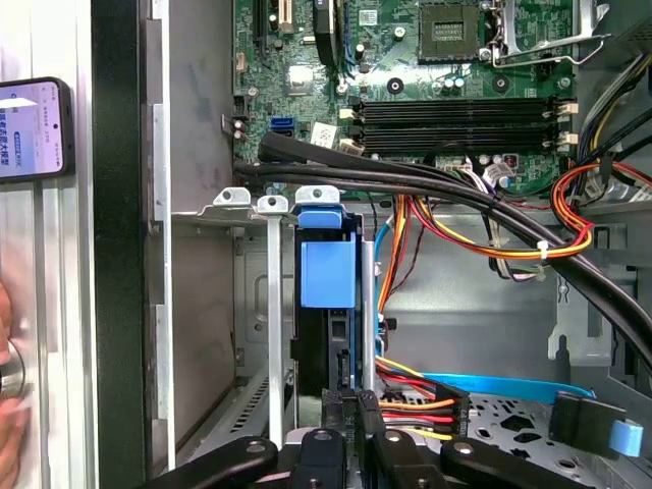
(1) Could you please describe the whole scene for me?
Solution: The view looks down into an open metal computer case, with a green circuit board at the top and bundles of black and coloured cables running across it. A blue and black part stands in the middle, with the black gripper at the bottom edge. Outside the case on the left, there are a phone and part of a person's hand.
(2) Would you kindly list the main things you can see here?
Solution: There is an open metal computer case with a green circuit board, bundles of cables, a blue and black part, a phone, part of a hand and a black gripper.
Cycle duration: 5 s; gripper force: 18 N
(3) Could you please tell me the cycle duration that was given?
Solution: 5 s
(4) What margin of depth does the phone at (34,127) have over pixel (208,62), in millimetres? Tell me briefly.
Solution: Behind pixel (208,62), at a greater camera distance, sits the phone at (34,127), by 59 mm.
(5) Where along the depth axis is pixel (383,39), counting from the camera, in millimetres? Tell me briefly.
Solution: Pixel (383,39) sits 293 mm from the camera.
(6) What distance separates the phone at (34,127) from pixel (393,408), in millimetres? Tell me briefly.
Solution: As the crow flies, the phone at (34,127) to pixel (393,408) is 346 mm.
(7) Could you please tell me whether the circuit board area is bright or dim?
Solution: Bright and clearly visible
